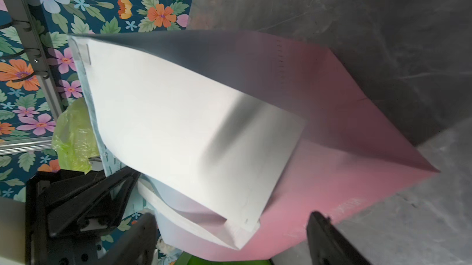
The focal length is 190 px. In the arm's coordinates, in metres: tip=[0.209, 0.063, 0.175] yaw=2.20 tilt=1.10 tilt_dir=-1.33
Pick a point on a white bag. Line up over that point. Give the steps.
White bag: pixel (204, 223)
Going straight down, the gripper lands at: (315, 190)
Offset right in the picture ≈ -0.066 m
Offset up in the picture ≈ -0.047 m
Picture right, in the arm's axes = (cos(yaw), sin(yaw)) = (cos(2.20), sin(2.20)) = (-0.589, 0.808)
Picture up, in the arm's axes = (-sin(yaw), cos(yaw)) = (-0.808, -0.589)
Move = offset right × picture right + offset up × picture up = -0.066 × (-0.589, 0.808) + (-0.047) × (-0.808, -0.589) = (0.077, -0.026) m
Goal = tip + move = (0.209, 0.063) + (0.077, -0.026) = (0.286, 0.037) m
Distance to move = √(0.077² + (-0.026)²) = 0.081 m
Lined up to begin with (within 0.02 m)? 0.081 ≥ 0.02, so no
